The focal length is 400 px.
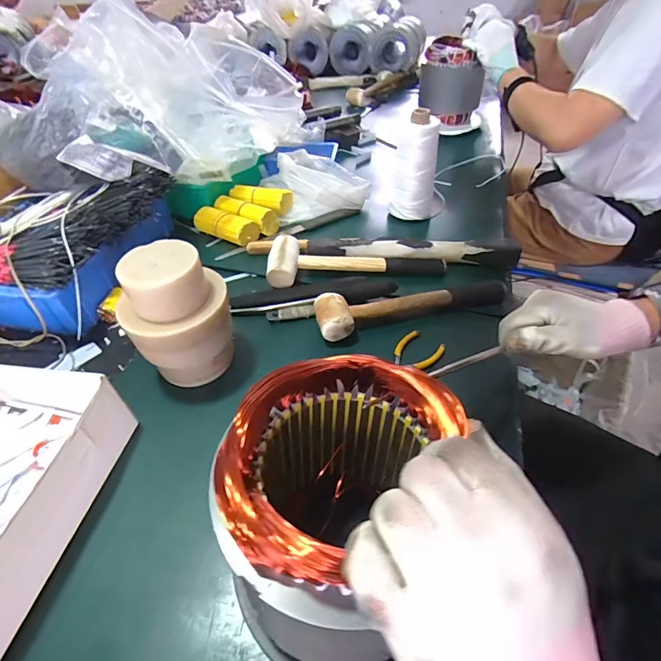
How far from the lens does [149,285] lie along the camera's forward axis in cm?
37.3

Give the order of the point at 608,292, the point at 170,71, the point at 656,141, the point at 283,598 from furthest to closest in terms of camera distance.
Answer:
the point at 608,292 > the point at 656,141 > the point at 170,71 > the point at 283,598

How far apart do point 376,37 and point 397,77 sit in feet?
1.013

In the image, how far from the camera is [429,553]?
15.7cm

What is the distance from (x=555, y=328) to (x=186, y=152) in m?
0.624

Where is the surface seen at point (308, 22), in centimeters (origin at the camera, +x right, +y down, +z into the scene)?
(-9.0, -124.0, 160.8)

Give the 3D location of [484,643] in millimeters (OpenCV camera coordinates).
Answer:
(61, 124, 158)

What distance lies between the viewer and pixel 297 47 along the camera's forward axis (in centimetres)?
162.3

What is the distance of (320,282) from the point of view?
59.0cm

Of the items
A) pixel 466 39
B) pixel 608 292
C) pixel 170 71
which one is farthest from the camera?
pixel 608 292

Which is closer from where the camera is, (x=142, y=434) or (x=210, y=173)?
(x=142, y=434)

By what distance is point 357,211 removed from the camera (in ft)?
2.447

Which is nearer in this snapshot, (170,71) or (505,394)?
(505,394)

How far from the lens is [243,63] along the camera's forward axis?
0.756 metres

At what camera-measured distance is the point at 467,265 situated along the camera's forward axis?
61.8 cm

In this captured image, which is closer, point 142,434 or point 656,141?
point 142,434

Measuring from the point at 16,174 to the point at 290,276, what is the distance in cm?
44.8

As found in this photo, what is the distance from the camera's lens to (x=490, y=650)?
15.8 centimetres

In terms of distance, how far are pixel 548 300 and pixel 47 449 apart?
0.514 metres

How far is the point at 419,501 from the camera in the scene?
16.5 cm

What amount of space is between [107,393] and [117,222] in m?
0.270

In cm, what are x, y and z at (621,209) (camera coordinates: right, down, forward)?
(71.2, -29.7, 97.8)

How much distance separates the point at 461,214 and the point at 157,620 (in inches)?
30.92
